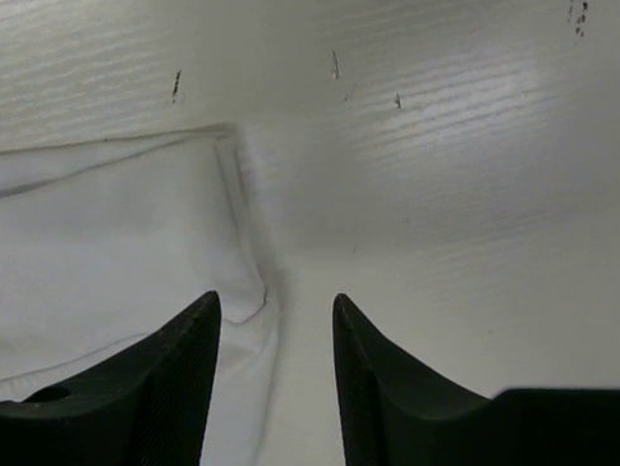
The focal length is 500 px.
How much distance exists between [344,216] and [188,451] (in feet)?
0.323

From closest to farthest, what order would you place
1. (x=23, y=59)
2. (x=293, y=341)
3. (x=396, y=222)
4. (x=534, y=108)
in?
1. (x=23, y=59)
2. (x=534, y=108)
3. (x=396, y=222)
4. (x=293, y=341)

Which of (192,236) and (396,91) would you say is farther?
(192,236)

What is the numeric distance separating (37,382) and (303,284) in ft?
0.403

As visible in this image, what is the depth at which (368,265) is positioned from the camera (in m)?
0.196

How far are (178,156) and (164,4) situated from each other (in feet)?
0.148

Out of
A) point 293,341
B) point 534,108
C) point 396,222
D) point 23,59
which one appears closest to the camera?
point 23,59

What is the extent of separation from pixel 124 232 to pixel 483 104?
127 mm

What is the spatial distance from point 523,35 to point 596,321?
0.482ft

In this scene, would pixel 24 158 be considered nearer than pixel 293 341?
Yes

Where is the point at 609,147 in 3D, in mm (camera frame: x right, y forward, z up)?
(104, 177, 30)

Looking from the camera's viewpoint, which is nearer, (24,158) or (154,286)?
(24,158)

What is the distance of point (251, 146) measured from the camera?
160 mm

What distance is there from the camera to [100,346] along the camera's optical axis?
0.667 ft

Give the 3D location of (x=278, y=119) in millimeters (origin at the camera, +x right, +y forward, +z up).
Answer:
(-10, 156, 35)

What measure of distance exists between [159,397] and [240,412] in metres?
0.167

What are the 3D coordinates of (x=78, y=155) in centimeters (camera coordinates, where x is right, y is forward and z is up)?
(-7.2, 15.4, 2.4)

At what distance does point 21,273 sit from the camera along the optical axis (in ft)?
0.581

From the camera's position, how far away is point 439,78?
0.154m

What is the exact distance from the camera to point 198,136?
0.155 m

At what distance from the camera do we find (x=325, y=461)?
0.910ft

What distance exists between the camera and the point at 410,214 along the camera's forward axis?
0.602 ft

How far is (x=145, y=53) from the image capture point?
0.139 metres
